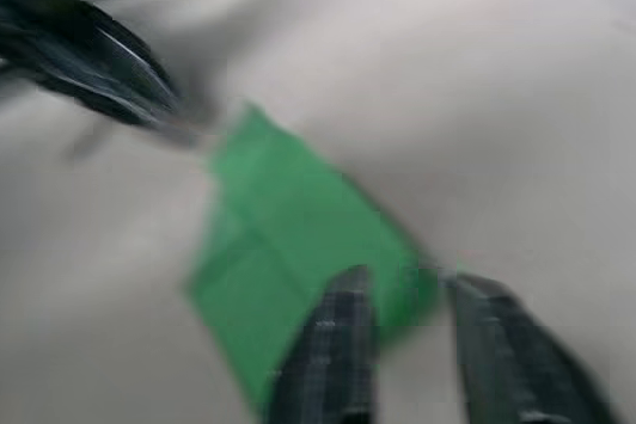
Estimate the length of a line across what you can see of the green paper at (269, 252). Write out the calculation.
True size: about 7.7 cm
Edges: (190, 296), (366, 199)
Size in the image = sqrt((366 - 190)^2 + (296 - 199)^2) = 201 px
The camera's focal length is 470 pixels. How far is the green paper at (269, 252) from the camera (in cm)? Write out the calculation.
Distance = focal length * true size / size in the image = 470 * 7.7 / 201 = 18.0 cm
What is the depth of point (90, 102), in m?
0.21
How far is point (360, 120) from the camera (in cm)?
19.2
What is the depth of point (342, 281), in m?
0.09
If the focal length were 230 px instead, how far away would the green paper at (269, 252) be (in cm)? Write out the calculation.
Distance = focal length * true size / size in the image = 230 * 7.7 / 201 = 8.8 cm
